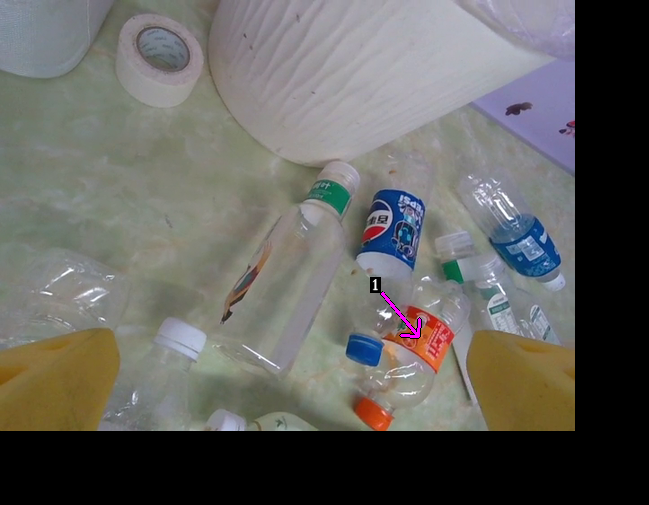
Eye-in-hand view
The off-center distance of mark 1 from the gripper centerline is 4.6 inches right.
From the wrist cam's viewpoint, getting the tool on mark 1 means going down.
